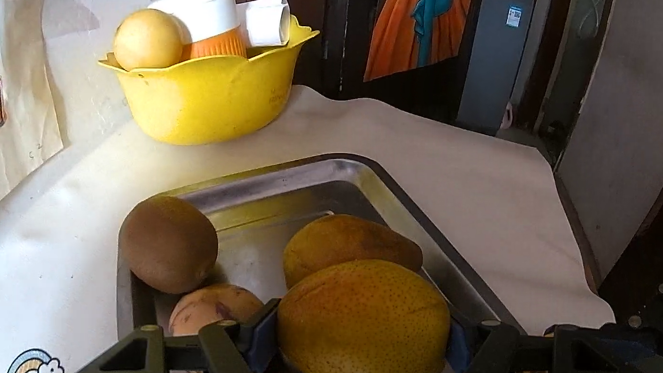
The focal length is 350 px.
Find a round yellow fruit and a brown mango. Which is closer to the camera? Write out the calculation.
Round yellow fruit: pixel (148, 39), depth ≈ 19.9 cm
Brown mango: pixel (351, 241), depth ≈ 16.8 cm
Comparison: 16.8 < 19.9
Answer: brown mango
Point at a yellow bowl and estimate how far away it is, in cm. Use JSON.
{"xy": [212, 96], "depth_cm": 25.3}
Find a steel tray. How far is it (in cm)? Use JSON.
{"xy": [355, 170], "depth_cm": 28.1}
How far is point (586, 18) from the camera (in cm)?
149.2
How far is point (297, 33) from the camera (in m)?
0.324
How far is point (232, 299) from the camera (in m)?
0.145
